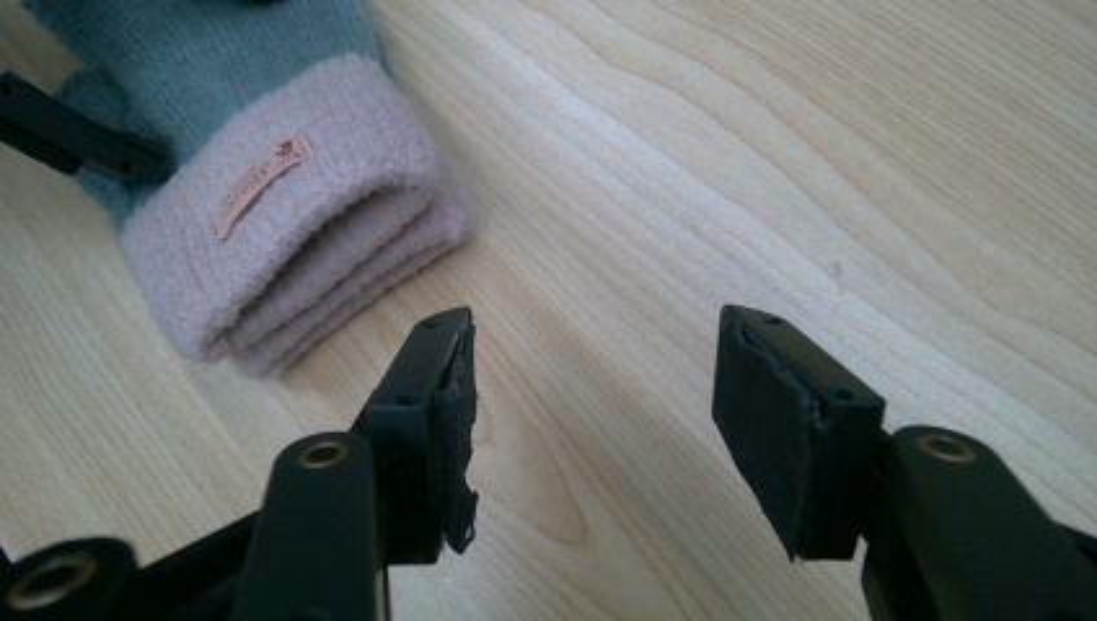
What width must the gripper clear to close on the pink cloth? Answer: Approx. 0.080 meters.
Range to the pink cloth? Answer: Approx. 0.141 meters.
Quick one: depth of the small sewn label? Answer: Approx. 0.139 meters.
